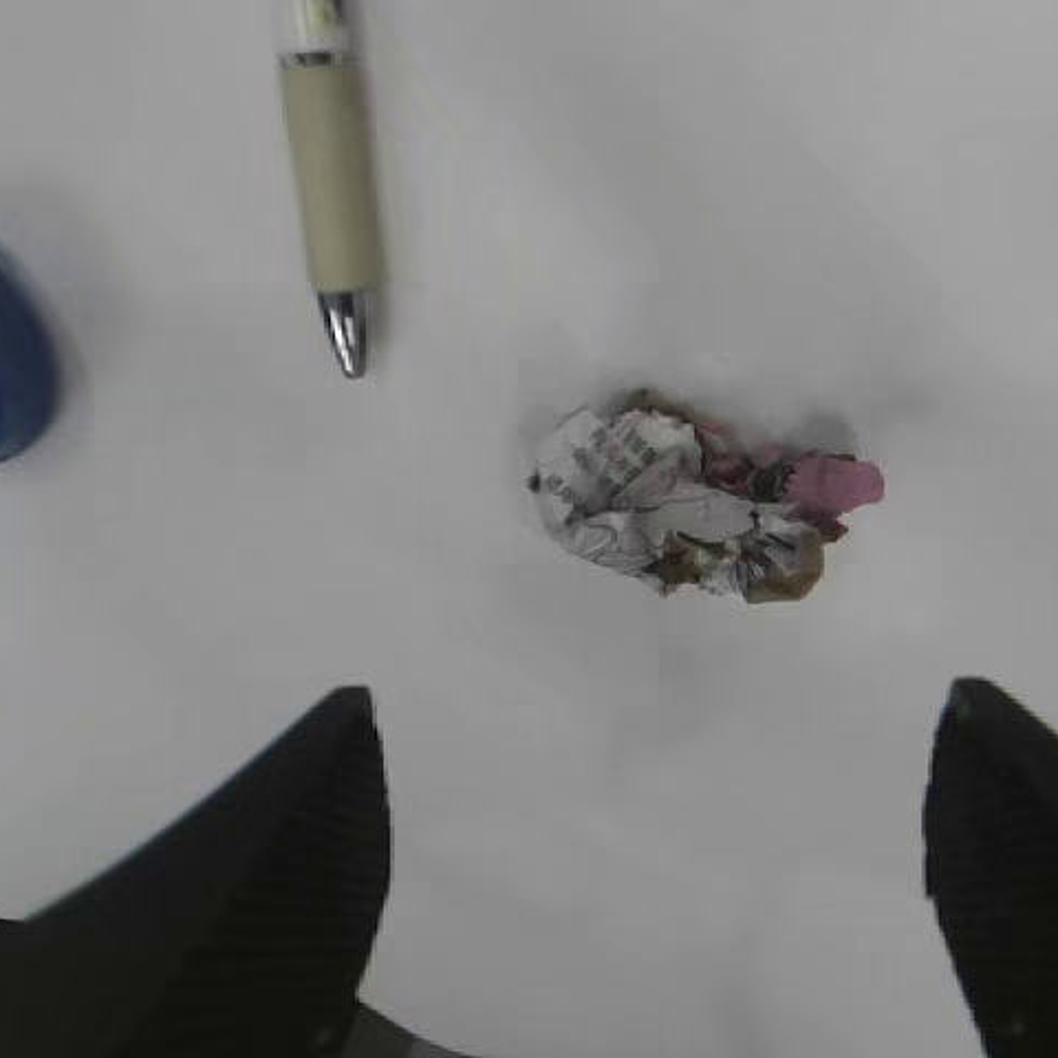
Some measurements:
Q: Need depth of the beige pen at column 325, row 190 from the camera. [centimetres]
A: Roughly 19 centimetres.
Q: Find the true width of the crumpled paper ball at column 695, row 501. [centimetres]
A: Roughly 3 centimetres.
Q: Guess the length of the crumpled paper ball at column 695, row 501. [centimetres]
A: Roughly 6 centimetres.
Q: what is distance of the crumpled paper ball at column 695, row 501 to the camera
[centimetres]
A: Roughly 19 centimetres.
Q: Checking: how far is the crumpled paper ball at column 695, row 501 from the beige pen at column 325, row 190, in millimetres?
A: Roughly 83 millimetres.
